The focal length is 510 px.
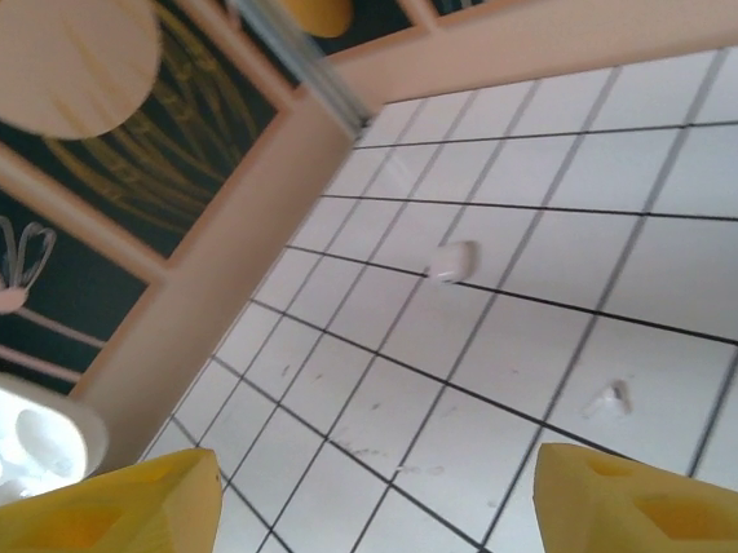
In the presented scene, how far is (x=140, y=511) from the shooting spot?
0.218 ft

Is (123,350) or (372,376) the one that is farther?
(123,350)

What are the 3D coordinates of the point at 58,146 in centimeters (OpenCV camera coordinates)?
(-40.7, -17.0, 66.4)

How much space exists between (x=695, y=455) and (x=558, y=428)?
88 millimetres

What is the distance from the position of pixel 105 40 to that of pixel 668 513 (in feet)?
2.65

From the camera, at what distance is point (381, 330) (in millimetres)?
554

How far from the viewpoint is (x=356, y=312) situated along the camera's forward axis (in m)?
0.60

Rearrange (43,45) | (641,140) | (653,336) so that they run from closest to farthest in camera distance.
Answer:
(653,336)
(641,140)
(43,45)

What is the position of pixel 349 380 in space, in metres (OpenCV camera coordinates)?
(-0.021, 0.110, 0.540)

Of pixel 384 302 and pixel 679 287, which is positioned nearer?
pixel 679 287

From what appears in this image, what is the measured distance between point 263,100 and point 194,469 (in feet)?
2.72

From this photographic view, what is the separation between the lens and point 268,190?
2.802 ft

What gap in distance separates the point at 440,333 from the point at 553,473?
42.0 centimetres

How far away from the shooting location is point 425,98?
0.79 metres

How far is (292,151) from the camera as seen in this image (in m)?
0.88

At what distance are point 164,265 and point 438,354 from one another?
1.564ft

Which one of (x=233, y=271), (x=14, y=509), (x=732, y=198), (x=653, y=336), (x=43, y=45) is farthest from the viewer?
(x=233, y=271)

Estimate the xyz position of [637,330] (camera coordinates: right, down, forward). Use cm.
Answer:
(20.1, 4.0, 38.0)

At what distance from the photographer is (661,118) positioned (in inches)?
18.96

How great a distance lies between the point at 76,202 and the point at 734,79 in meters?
0.76

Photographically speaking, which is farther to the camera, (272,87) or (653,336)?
(272,87)

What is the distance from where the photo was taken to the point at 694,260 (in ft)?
1.26

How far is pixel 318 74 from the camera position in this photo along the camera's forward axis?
34.04 inches
